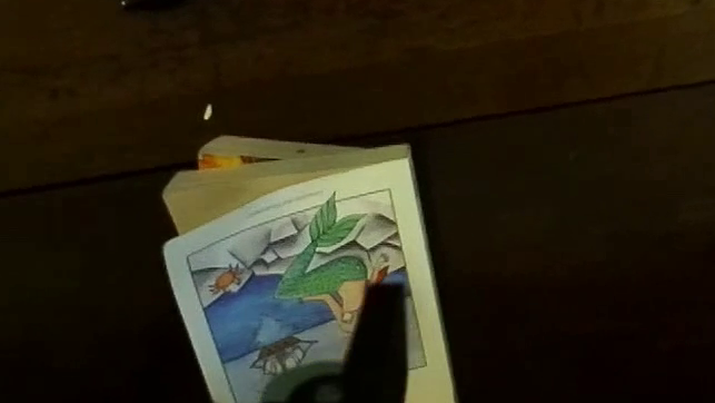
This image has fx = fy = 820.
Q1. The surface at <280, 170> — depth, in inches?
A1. about 17.5 inches

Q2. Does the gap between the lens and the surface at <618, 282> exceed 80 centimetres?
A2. no

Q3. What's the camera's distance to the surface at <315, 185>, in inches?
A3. about 17.0 inches

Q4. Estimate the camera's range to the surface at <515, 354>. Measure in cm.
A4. about 50.0 centimetres

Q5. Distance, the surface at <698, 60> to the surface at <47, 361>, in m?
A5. about 0.441 metres

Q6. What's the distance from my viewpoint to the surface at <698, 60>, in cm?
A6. about 41.4 centimetres

